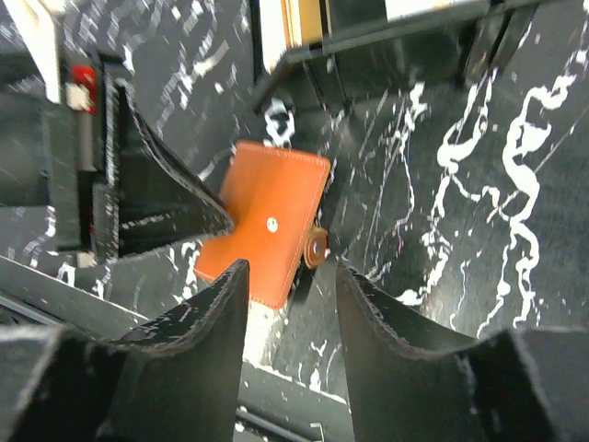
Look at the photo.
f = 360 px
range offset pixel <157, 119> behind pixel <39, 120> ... 150 mm
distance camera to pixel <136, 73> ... 322 mm
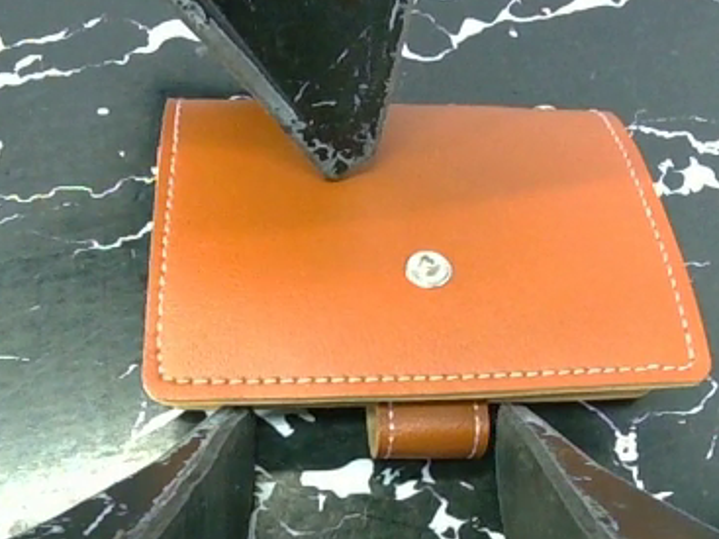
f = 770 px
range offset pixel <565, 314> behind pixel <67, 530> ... 58 mm
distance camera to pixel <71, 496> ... 143 mm
